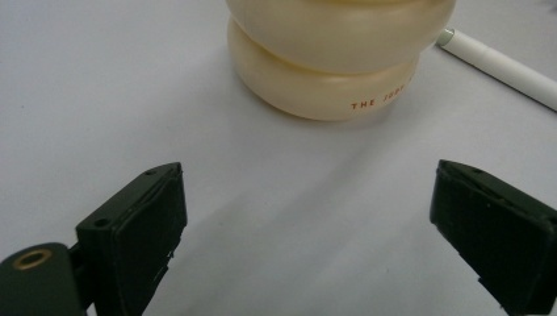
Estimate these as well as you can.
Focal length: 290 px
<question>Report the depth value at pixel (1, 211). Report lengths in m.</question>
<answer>0.121 m.</answer>
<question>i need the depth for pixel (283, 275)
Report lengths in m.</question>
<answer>0.116 m.</answer>
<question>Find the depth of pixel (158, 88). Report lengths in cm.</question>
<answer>15.7 cm.</answer>
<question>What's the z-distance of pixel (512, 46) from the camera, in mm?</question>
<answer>196 mm.</answer>
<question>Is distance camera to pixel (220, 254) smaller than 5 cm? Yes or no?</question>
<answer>No.</answer>
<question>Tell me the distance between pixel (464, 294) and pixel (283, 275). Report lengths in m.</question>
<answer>0.075 m.</answer>
